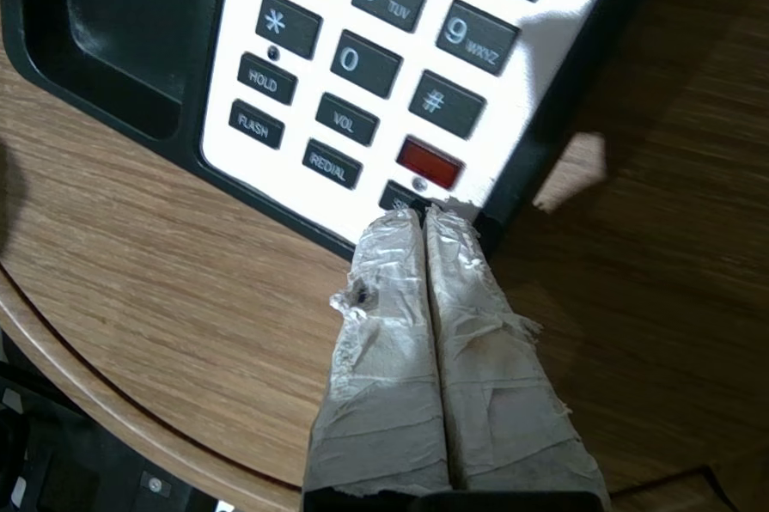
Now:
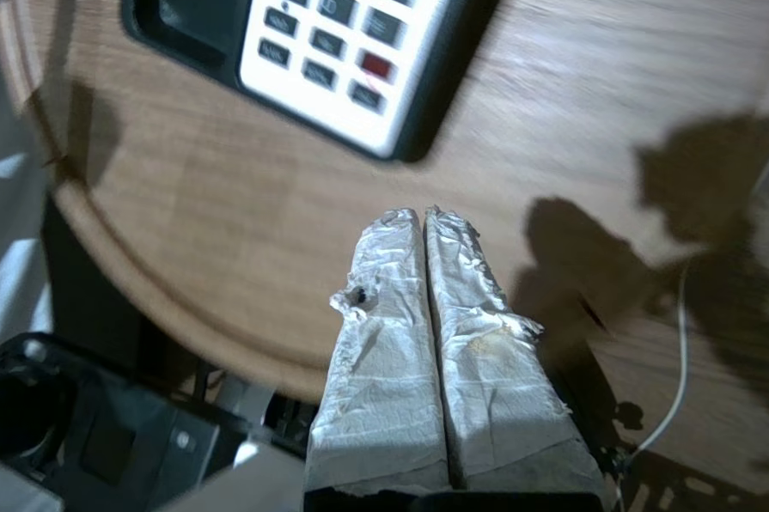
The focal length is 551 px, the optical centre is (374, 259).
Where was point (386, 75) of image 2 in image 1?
[450, 180]
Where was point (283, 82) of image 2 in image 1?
[270, 169]
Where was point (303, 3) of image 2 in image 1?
[306, 52]
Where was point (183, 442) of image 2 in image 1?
[156, 486]
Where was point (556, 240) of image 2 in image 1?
[672, 389]
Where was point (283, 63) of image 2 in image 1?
[271, 142]
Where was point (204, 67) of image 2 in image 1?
[143, 132]
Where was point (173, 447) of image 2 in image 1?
[145, 491]
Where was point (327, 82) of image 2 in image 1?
[346, 179]
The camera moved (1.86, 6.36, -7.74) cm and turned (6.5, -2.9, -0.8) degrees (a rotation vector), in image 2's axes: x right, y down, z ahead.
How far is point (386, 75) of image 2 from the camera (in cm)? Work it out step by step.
Same point in image 1: (450, 180)
Lens distortion: small
Without the rotation = (450, 180) rotated by (-6.5, 2.9, 0.8) degrees = (478, 244)
Disparity in y = 244 − 75 = 169 px
Pixels from centre = 244 − 259 = -15 px
Depth = (focal length × move down − pixels from centre × move ahead) ÷ disparity = (551 × 6.36 − (-15) × (-7.74)) ÷ 169 = (3504.36 − 116.1) ÷ 169 = 3388.26 ÷ 169 = 20.0 cm
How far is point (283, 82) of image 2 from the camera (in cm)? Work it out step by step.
Same point in image 1: (270, 169)
Lens distortion: small
Without the rotation = (270, 169) rotated by (-6.5, 2.9, 0.8) degrees = (301, 232)
Disparity in y = 232 − 82 = 150 px
Pixels from centre = 232 − 259 = -27 px
Depth = (focal length × move down − pixels from centre × move ahead) ÷ disparity = (551 × 6.36 − (-27) × (-7.74)) ÷ 150 = (3504.36 − 208.98) ÷ 150 = 3295.38 ÷ 150 = 22.0 cm
